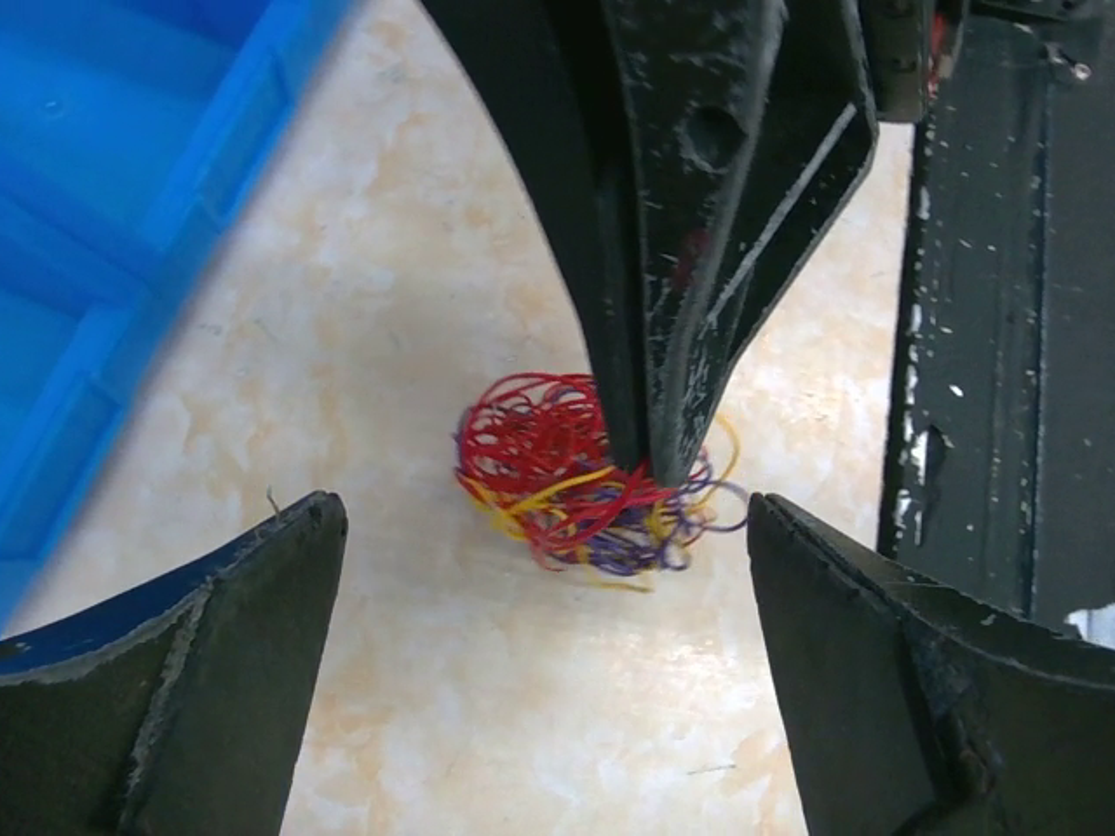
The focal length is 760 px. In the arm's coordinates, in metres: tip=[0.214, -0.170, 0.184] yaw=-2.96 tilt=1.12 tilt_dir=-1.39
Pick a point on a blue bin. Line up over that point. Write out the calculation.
Blue bin: pixel (35, 138)
Going straight down, the gripper lands at: (543, 566)
Offset right in the picture ~ -0.238 m
Offset up in the picture ~ 0.195 m
Picture right, in the arm's axes = (cos(yaw), sin(yaw)) = (cos(-2.96), sin(-2.96)) = (-0.984, -0.181)
Picture up, in the arm's axes = (-sin(yaw), cos(yaw)) = (0.181, -0.984)
Move = offset right * picture right + offset up * picture up = -0.238 * (-0.984, -0.181) + 0.195 * (0.181, -0.984) = (0.269, -0.149) m
Target = tip + move = (0.214, -0.170) + (0.269, -0.149) = (0.483, -0.319) m
Length of the move = sqrt(0.269**2 + (-0.149)**2) = 0.308 m
Lined up to begin with (within 0.02 m)? 0.308 >= 0.02, so no
